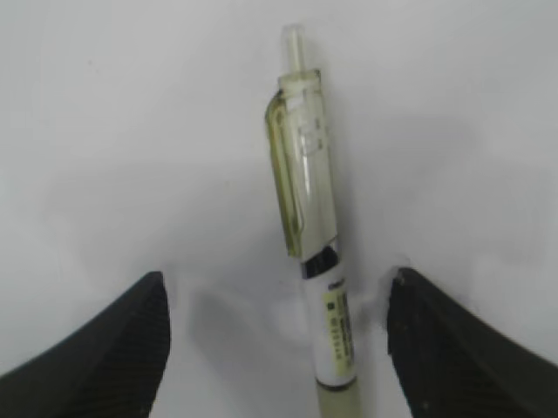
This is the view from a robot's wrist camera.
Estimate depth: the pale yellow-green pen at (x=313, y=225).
11.1 cm
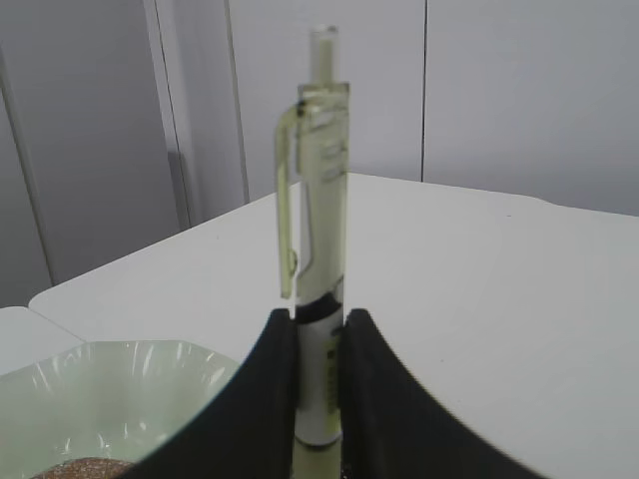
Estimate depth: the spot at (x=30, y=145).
91.9 cm
